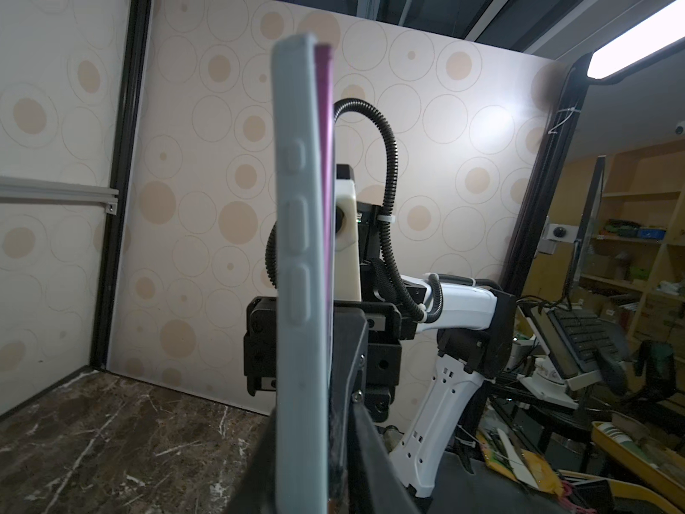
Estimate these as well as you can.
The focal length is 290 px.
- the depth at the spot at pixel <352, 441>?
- Roughly 3.2 inches
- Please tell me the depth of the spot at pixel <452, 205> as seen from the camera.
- Roughly 29.0 inches
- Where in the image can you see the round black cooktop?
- Can't see any round black cooktop
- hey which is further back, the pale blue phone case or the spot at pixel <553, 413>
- The spot at pixel <553, 413>
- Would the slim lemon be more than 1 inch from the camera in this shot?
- Slim lemon not visible
